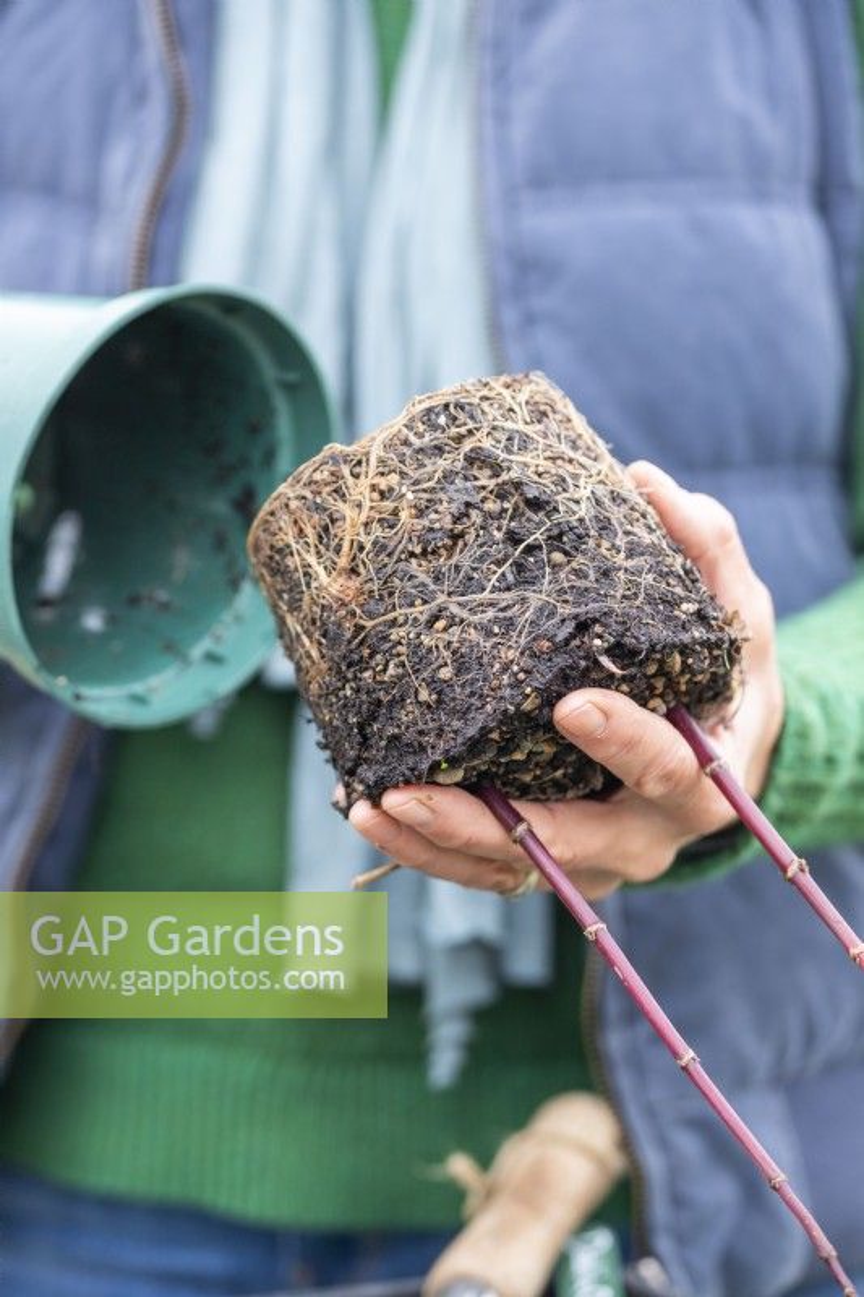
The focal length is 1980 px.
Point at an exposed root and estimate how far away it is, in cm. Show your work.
Pixel: (479, 592)
Endpoints: (250, 548), (736, 641)
Size in the image = sqrt((736 - 250)^2 + (641 - 548)^2) = 495 px
Physical size ≈ 12.0 cm
Depth = focal length * physical size / size in the image = 1980 * 12.0 / 495 = 48.0 cm
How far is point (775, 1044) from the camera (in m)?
0.622
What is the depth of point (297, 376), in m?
0.577
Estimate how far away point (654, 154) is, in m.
0.638
